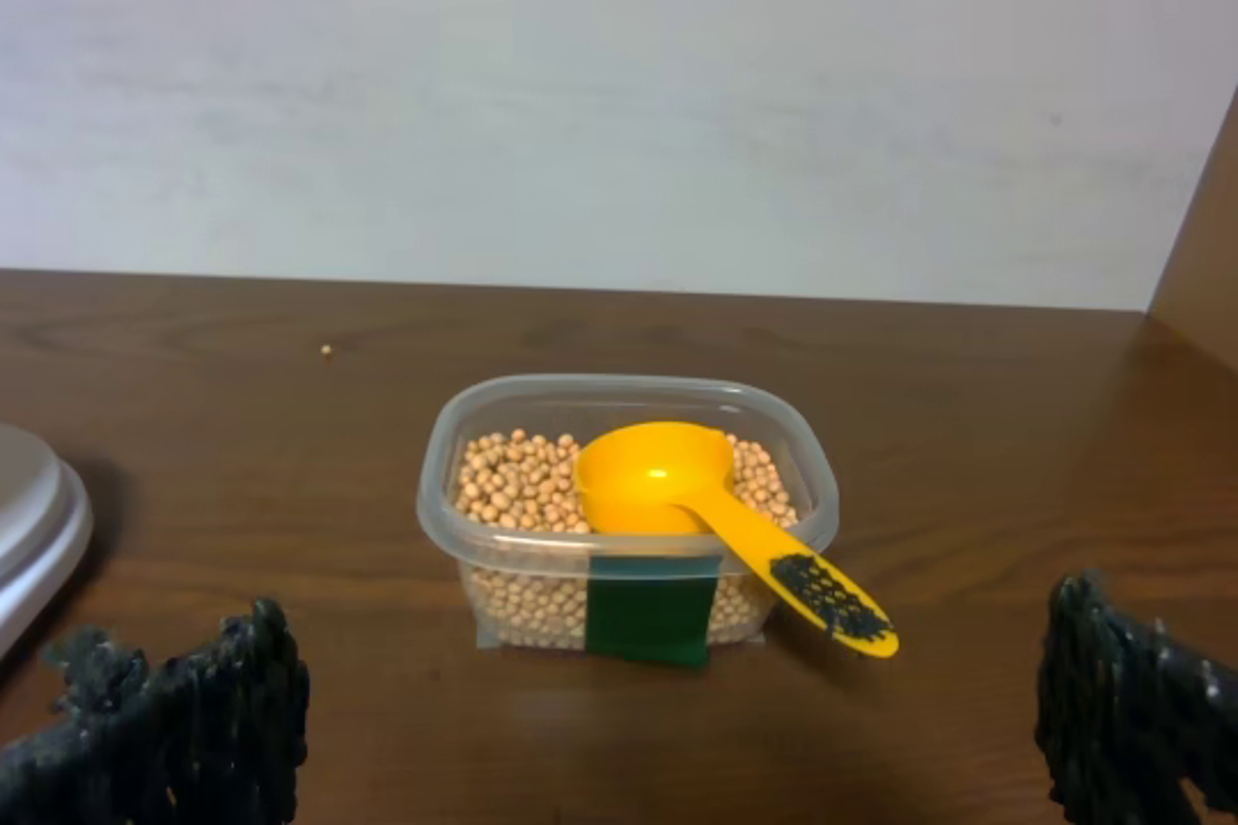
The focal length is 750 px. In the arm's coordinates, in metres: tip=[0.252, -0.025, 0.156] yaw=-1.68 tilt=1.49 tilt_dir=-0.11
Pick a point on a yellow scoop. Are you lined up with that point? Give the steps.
Yellow scoop: pixel (656, 466)
Going straight down, the gripper lands: below the picture
Gap right in the picture ≈ 0.006 m
Gap up in the picture ≈ 0.191 m
Picture right, in the arm's axes = (cos(yaw), sin(yaw)) = (cos(-1.68), sin(-1.68)) = (-0.109, -0.994)
Picture up, in the arm's axes = (-sin(yaw), cos(yaw)) = (0.994, -0.109)
Move = gap right × picture right + gap up × picture up = 0.006 × (-0.109, -0.994) + 0.191 × (0.994, -0.109) = (0.189, -0.027) m
Goal = tip + move = (0.252, -0.025) + (0.189, -0.027) = (0.441, -0.052) m
Distance to move = √(0.189² + (-0.027)²) = 0.191 m
Lined up (within 0.02 m)? 0.191 ≥ 0.02, so no
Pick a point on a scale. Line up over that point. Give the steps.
Scale: pixel (10, 503)
Going straight down, the gripper lands: below the picture
Gap right in the picture ≈ -0.251 m
Gap up in the picture ≈ 0.171 m
Picture right, in the arm's axes = (cos(yaw), sin(yaw)) = (cos(-1.68), sin(-1.68)) = (-0.109, -0.994)
Picture up, in the arm's axes = (-sin(yaw), cos(yaw)) = (0.994, -0.109)
Move = gap right × picture right + gap up × picture up = -0.251 × (-0.109, -0.994) + 0.171 × (0.994, -0.109) = (0.197, 0.231) m
Goal = tip + move = (0.252, -0.025) + (0.197, 0.231) = (0.449, 0.206) m
Distance to move = √(0.197² + 0.231²) = 0.304 m
Lined up to begin with (within 0.02 m)? 0.304 ≥ 0.02, so no
